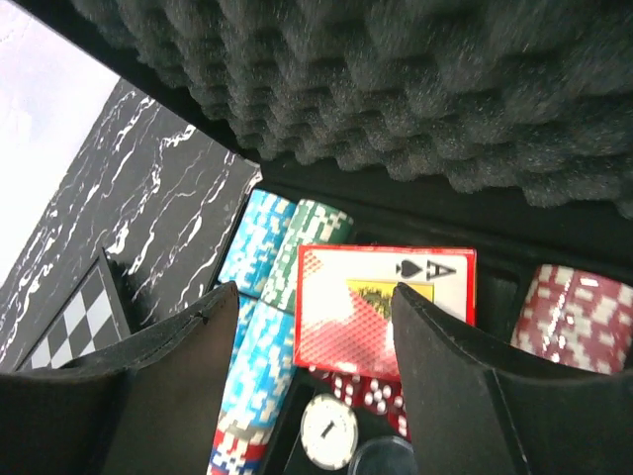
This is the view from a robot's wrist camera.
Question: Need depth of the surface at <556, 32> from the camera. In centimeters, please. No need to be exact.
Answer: I'd estimate 9 centimeters.

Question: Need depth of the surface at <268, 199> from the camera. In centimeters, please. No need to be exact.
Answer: I'd estimate 26 centimeters.

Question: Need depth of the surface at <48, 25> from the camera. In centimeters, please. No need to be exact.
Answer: I'd estimate 18 centimeters.

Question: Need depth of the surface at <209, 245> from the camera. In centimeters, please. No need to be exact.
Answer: I'd estimate 35 centimeters.

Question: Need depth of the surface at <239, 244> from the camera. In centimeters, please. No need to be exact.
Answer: I'd estimate 26 centimeters.

